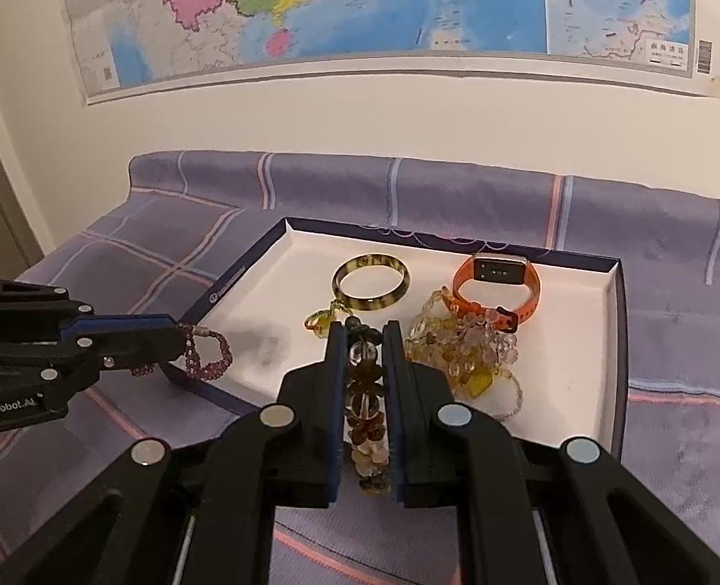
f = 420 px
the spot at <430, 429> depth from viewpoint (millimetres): 78
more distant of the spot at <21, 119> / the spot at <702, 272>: spot at <21, 119>
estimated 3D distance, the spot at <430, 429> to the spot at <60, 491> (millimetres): 288
